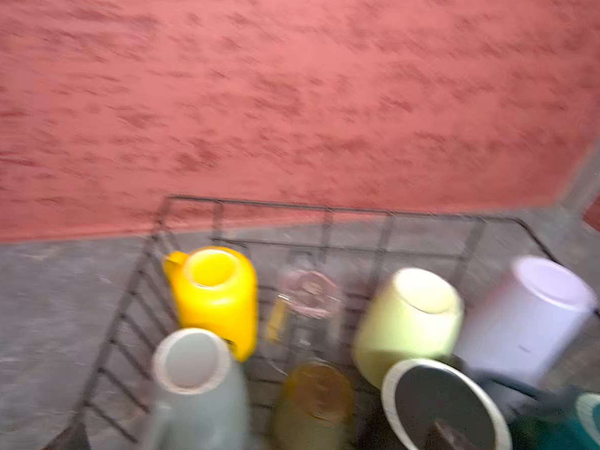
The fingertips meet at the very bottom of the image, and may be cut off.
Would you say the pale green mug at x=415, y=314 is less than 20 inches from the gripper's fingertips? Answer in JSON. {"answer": true}
